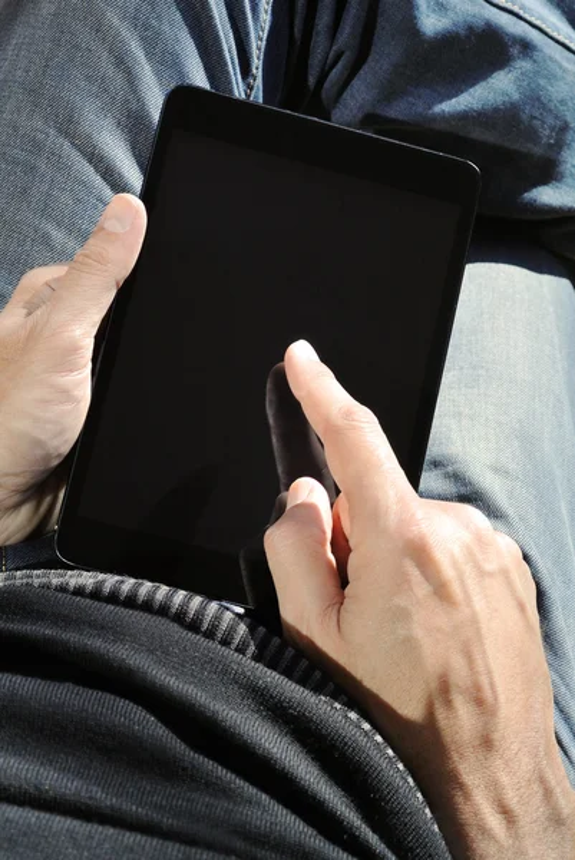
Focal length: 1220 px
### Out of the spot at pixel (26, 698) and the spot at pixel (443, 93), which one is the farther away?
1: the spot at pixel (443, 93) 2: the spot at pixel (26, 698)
1: the spot at pixel (443, 93)

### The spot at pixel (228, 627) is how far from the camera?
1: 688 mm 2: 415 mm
2: 415 mm

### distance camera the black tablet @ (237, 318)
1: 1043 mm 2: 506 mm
2: 506 mm

